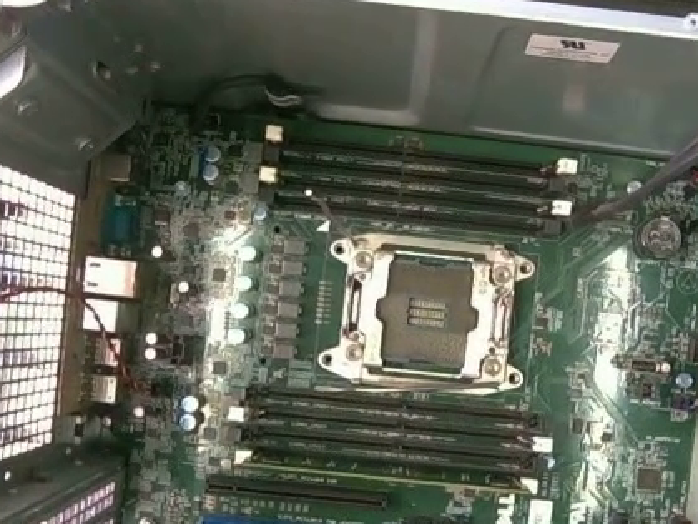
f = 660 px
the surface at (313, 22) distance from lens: 0.23 m.
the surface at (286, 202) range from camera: 0.34 m.
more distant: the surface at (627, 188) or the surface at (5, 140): The surface at (627, 188).
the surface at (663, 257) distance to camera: 0.32 m.
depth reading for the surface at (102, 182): 0.33 m.
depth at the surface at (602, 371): 0.32 m.
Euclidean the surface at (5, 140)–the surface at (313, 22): 0.12 m.
